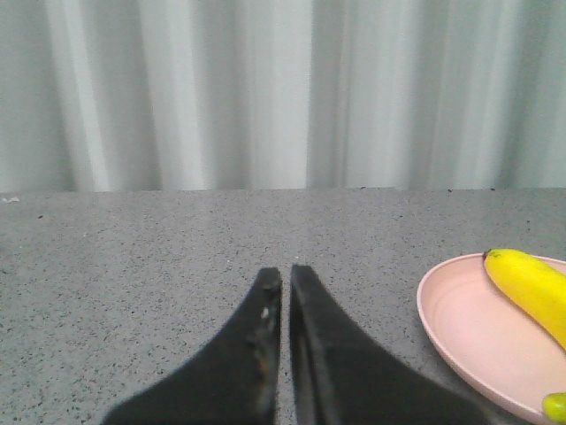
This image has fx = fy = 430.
What about the pink plate at column 469, row 328, within 600 mm of the jaw tips?

yes

